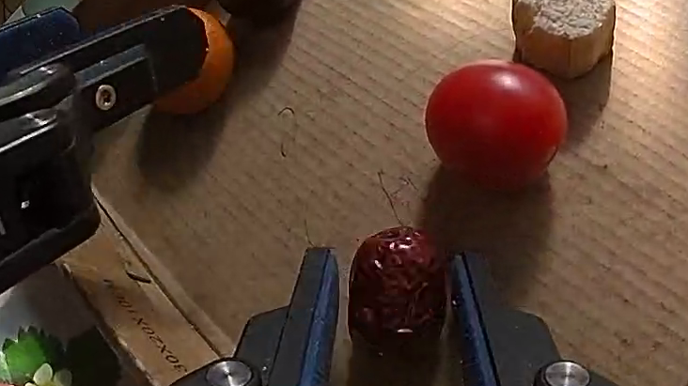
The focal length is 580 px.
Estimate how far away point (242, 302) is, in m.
0.144
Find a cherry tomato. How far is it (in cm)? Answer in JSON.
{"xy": [493, 117], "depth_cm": 12.2}
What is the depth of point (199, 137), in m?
0.172
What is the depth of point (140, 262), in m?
0.157
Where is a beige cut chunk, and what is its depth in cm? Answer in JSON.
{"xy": [562, 4], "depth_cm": 14.1}
